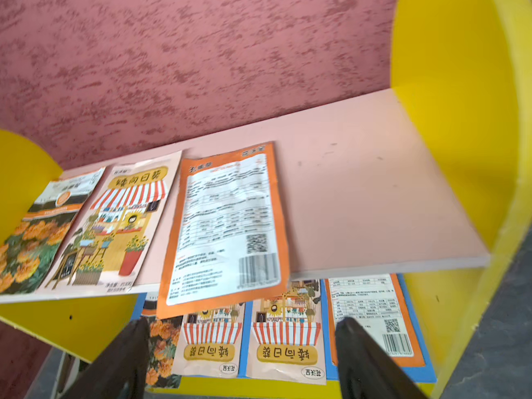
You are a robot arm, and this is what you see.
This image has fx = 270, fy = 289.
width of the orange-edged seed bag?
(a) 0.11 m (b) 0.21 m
a
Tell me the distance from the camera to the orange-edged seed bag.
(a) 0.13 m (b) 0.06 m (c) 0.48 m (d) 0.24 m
d
